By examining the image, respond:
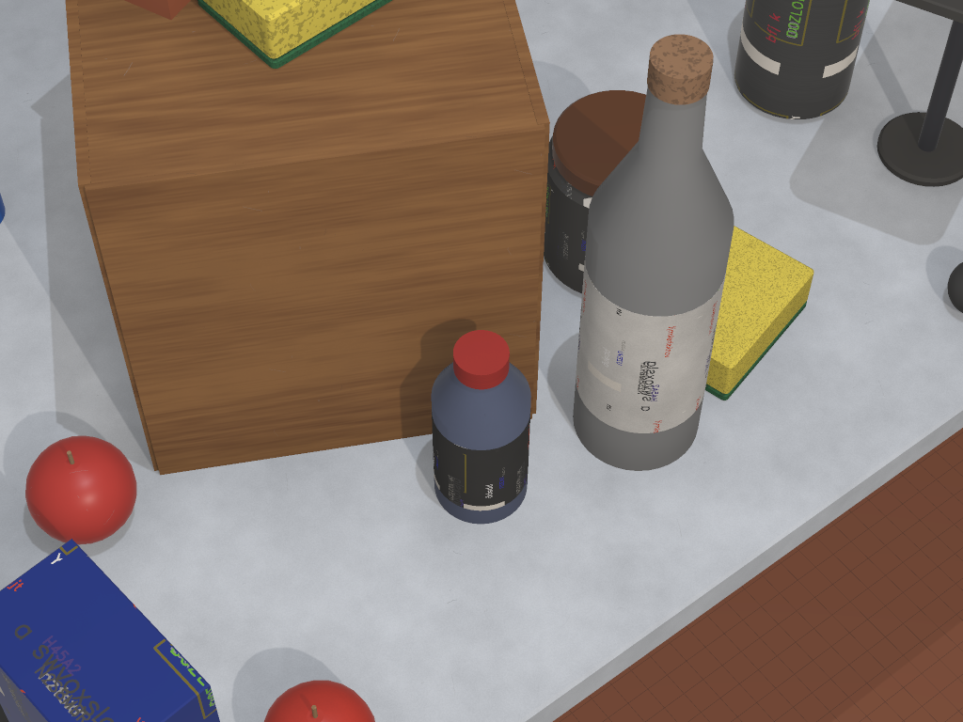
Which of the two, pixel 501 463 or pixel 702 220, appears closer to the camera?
pixel 702 220

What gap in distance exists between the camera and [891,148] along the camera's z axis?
3.957 ft

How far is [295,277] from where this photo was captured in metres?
0.937

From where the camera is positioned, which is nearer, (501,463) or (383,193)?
(383,193)

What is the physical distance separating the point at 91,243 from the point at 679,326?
0.422 metres

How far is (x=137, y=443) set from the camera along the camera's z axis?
1074mm

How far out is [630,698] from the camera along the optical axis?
1632mm

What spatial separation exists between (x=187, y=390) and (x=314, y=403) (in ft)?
0.248

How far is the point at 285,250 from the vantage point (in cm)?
91.8

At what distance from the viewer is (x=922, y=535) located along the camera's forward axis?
1735 millimetres

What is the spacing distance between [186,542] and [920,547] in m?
0.915

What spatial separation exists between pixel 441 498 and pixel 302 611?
10.4cm

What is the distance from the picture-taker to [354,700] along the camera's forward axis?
923mm

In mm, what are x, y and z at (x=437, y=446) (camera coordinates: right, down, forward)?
(-24, 48, 1000)

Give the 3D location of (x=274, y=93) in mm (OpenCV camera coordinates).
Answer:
(-104, -134, 895)

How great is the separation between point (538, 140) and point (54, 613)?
32.4cm

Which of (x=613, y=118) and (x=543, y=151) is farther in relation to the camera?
(x=613, y=118)

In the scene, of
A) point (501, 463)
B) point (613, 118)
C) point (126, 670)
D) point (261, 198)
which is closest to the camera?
point (126, 670)

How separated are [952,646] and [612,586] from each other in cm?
75.5

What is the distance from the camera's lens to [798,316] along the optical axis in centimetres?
113.2

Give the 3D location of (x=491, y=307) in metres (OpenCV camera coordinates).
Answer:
(0.005, -0.029, 0.989)

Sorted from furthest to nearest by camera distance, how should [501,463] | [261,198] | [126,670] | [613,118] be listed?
[613,118] > [501,463] > [261,198] > [126,670]

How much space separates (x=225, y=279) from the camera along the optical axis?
0.928m
